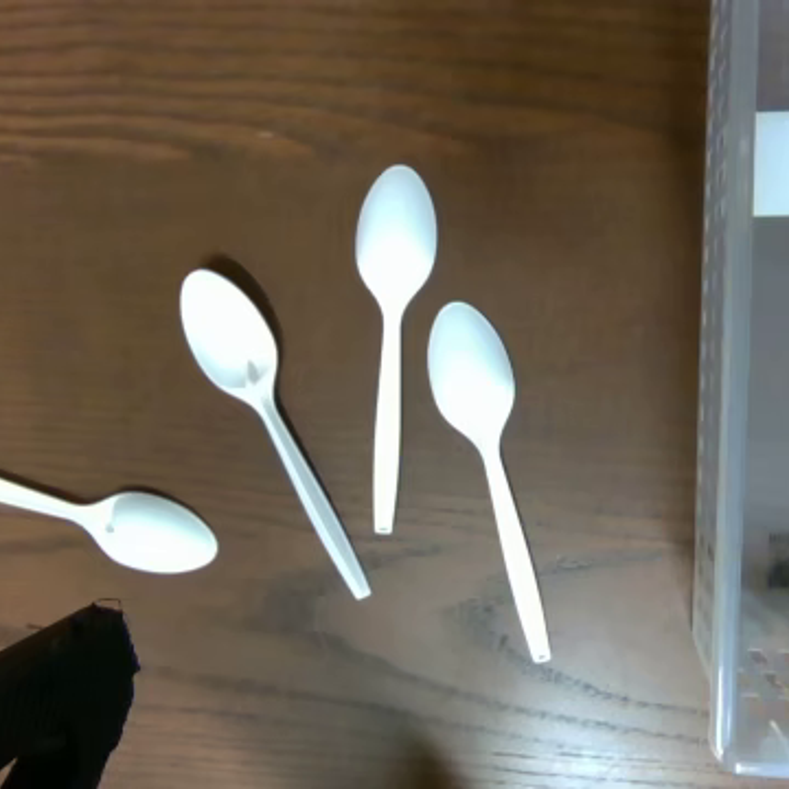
Q1. Would a 500 mm advance of the TCP along its approach vector fall short of the white plastic utensil seen at x=229, y=336? Reply YES or NO.
A1. NO

Q2. To grab the white plastic utensil seen at x=229, y=336, do I steer left or right?
A2. left

Q3. What is the Euclidean distance from the gripper fingertips to the spoon seen at x=147, y=529?
A3. 288 mm

